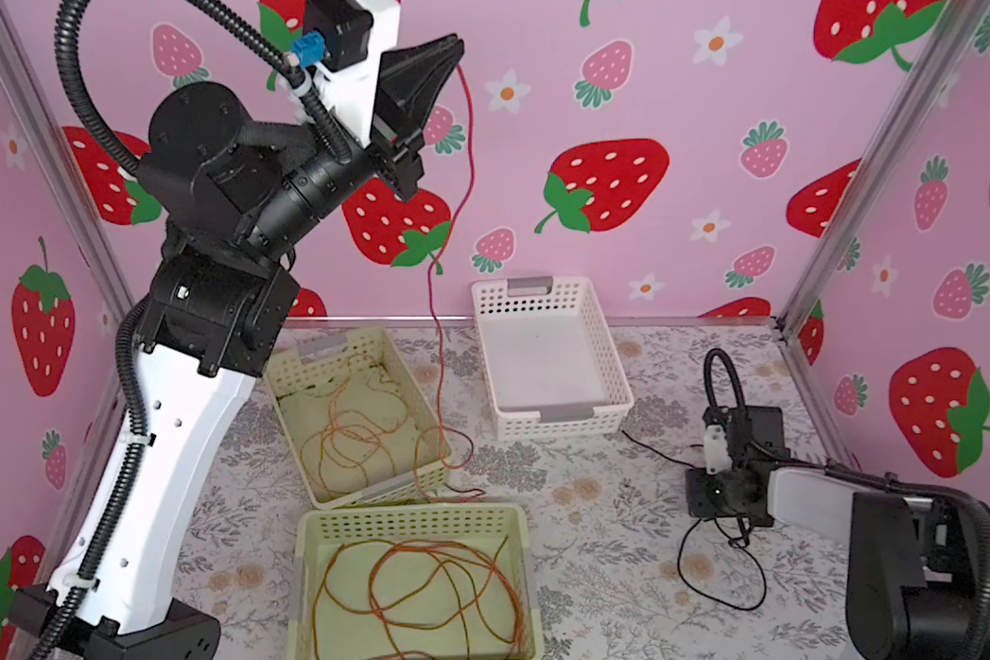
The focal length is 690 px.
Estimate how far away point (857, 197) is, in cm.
105.1
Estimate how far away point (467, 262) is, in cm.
117.7
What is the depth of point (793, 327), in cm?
126.0
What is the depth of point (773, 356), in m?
1.193
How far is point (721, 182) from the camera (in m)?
1.064
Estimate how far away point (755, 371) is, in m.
1.176
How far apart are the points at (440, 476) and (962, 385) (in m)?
0.681
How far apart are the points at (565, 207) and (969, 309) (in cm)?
54.5
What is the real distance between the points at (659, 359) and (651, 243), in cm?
19.8
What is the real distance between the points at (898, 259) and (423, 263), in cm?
71.9
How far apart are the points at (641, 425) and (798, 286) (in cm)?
40.8
